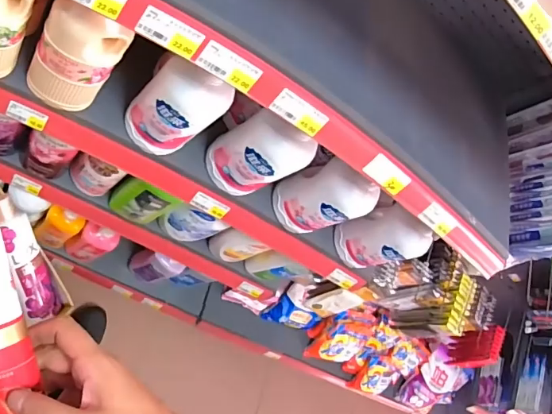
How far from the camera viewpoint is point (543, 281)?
111.9 centimetres

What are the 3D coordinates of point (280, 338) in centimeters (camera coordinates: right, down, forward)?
(2.3, 42.6, 157.3)

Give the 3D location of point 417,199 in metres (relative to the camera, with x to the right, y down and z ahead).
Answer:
(0.182, -0.014, 0.605)

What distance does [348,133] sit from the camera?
532mm

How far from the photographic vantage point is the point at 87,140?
73.9cm

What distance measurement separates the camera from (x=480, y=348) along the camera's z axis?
1571 mm

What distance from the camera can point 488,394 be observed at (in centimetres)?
174.9

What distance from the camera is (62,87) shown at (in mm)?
633

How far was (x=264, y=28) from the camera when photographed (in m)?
0.536

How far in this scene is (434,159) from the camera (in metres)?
0.693

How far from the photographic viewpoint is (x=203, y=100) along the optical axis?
1.979 ft
